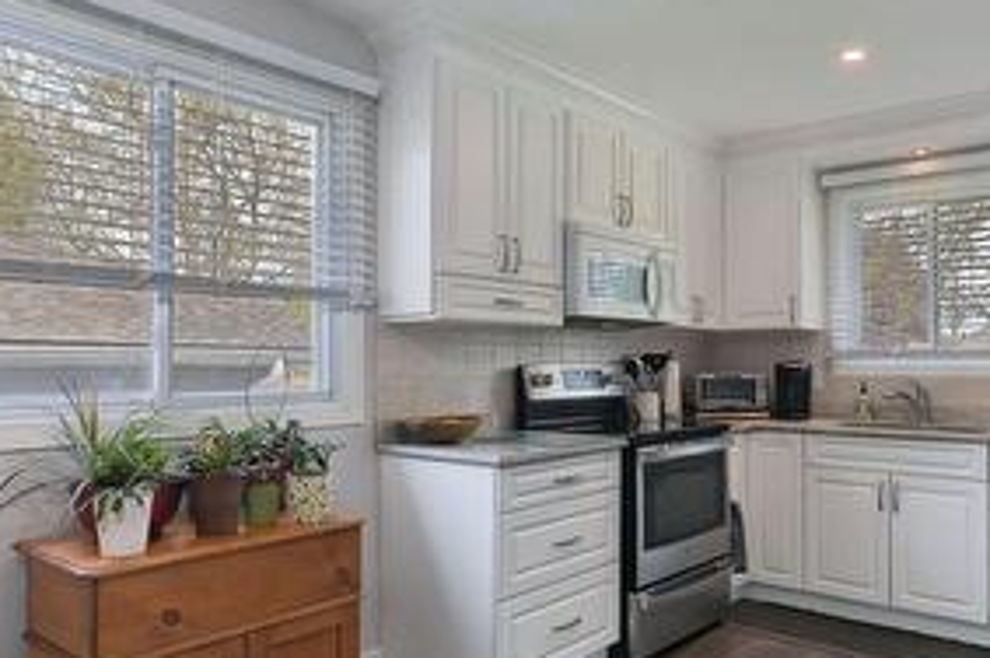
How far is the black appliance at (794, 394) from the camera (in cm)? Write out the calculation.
Edges: (792, 360), (792, 420)
True size ~ 32.4 cm
Size in the image = 420 - 360 = 60 px
Focal length ~ 790 px
Distance = focal length * true size / size in the image = 790 * 32.4 / 60 = 426.6 cm
